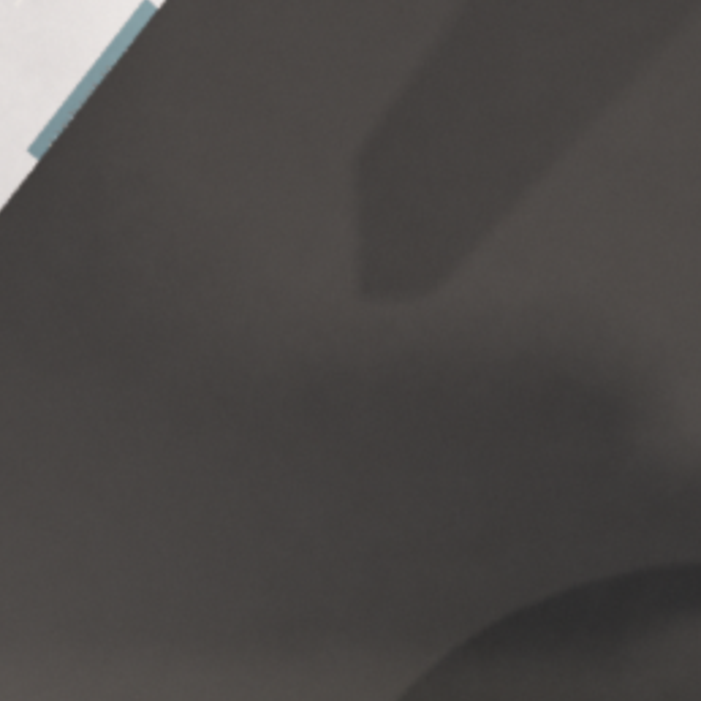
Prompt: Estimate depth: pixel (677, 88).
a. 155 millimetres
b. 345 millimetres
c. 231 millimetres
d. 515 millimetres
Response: a.

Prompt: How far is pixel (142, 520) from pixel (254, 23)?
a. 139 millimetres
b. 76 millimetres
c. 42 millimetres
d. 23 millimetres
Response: b.

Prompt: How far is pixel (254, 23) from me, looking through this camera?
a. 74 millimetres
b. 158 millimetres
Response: b.

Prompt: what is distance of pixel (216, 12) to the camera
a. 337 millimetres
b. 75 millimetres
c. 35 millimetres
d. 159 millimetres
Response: d.

